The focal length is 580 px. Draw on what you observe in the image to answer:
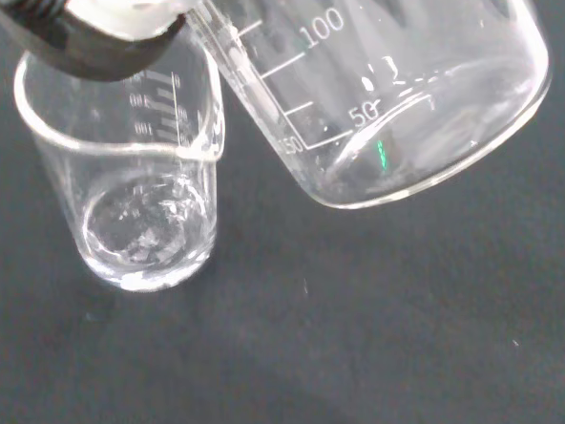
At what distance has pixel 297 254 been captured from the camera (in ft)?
0.932

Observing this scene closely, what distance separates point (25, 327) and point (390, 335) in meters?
0.160

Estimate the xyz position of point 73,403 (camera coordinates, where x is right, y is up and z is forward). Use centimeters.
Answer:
(-8.4, -7.7, 23.6)

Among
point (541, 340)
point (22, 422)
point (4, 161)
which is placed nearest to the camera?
point (22, 422)

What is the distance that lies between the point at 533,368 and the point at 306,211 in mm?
127

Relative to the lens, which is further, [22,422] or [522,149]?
[522,149]

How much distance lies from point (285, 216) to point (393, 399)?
0.335 ft

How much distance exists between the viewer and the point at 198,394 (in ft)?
0.794

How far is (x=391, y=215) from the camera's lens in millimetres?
302

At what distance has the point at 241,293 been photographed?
270mm

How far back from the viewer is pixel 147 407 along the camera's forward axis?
23.8cm

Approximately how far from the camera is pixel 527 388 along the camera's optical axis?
0.838 feet

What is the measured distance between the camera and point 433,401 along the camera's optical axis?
248 millimetres

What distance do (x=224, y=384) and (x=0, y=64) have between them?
22.7 centimetres

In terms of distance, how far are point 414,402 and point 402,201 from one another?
106 mm

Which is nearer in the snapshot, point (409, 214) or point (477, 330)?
point (477, 330)

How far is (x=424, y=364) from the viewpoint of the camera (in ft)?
0.845

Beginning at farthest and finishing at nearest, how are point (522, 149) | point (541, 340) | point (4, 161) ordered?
point (522, 149)
point (4, 161)
point (541, 340)

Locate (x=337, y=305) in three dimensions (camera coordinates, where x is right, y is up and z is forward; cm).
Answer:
(2.6, -4.3, 27.1)

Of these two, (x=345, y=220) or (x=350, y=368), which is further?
(x=345, y=220)

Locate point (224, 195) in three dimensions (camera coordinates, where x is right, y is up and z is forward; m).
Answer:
(-0.030, 0.009, 0.301)

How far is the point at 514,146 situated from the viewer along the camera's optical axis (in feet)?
1.105

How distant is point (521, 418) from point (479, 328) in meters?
0.042
